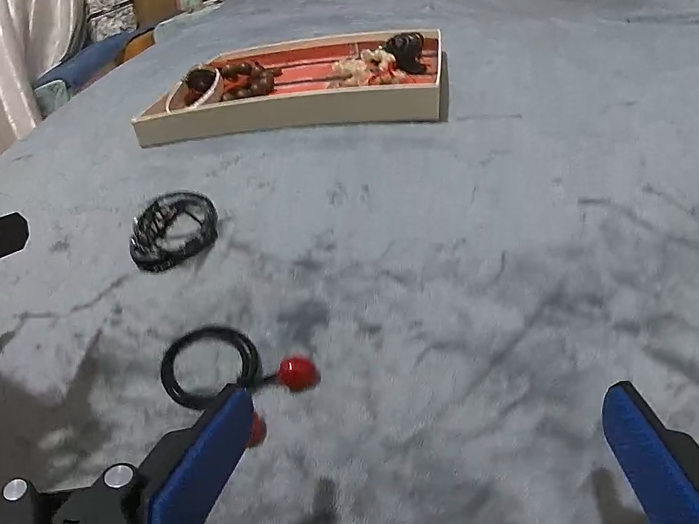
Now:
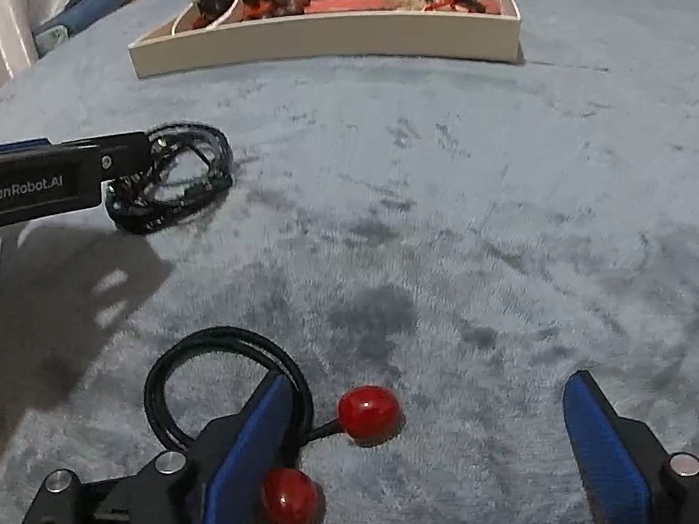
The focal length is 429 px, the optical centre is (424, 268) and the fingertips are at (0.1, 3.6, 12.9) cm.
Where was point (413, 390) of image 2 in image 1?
[324, 360]
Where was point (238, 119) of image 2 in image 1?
[220, 188]
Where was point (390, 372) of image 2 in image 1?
[312, 349]
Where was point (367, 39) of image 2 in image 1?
[319, 113]
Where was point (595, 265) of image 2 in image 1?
[461, 278]
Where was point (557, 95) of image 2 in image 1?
[464, 147]
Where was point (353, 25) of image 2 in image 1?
[308, 103]
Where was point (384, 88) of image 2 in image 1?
[327, 157]
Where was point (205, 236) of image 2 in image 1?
[200, 271]
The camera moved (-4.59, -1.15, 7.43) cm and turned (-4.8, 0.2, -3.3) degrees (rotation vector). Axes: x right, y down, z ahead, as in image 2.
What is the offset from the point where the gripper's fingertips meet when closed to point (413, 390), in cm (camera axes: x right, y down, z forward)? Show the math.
Same point in image 1: (324, 360)
Lens distortion: small
Without the rotation = (324, 360) rotated by (4.8, -0.2, 3.3) degrees = (320, 317)
Disparity in x = 320 - 413 = -93 px
Pixels from centre = 320 - 424 = -104 px
Depth = (focal length * move right - pixels from centre * move ahead) / disparity = (429 * (-4.59) - (-104) * 7.43) / (-93) = (-1969.11 - (-772.72)) / (-93) = -1196.39 / (-93) = 12.9 cm
Right of the camera = (x - centre x) * depth / focal length = (413 - 424) * 12.9 / 429 = -0.3 cm
Down from the camera = (y - centre y) * depth / focal length = (390 - 268) * 12.9 / 429 = 3.7 cm
From the fingertips = (right, down, depth) - fingertips = (-0.3, 3.7, 12.9) - (0.1, 3.6, 12.9) = (-0.4, 0.1, 0.0) cm
Between the fingers? yes
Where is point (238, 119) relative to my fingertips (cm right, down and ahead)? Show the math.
Same point in image 1: (220, 188)
Lens distortion: too large to triangulate
Depth by eye ~ 21.4 cm
Right of the camera ~ -10.4 cm
Down from the camera ~ -8.3 cm
From the fingertips = (right, down, depth) - fingertips = (-10.4, -8.3, 21.4) - (0.1, 3.6, 12.9) = (-10.5, -11.9, 8.5) cm
Between the fingers? no
